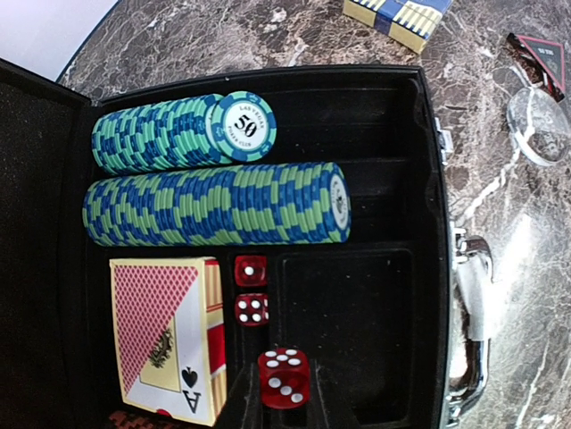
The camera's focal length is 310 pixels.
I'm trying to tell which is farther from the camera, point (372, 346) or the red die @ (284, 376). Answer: I think point (372, 346).
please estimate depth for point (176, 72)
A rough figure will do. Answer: Maybe 20 cm.
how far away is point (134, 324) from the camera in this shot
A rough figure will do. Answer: Approximately 15 cm.
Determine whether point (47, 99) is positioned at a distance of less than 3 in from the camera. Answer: No
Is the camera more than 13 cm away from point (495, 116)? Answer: Yes
